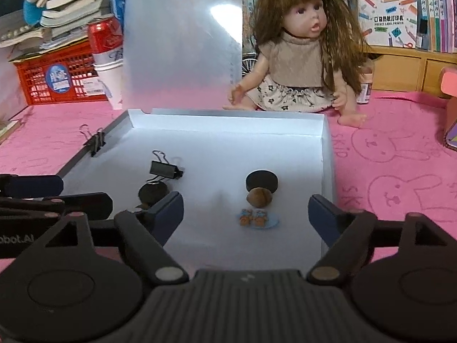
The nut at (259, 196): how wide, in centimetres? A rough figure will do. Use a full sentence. Width-wise, the nut at (259, 196) comes in at 2 centimetres.
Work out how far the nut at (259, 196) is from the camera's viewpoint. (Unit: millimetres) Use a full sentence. From where the picture was taken, the nut at (259, 196) is about 244 millimetres away.
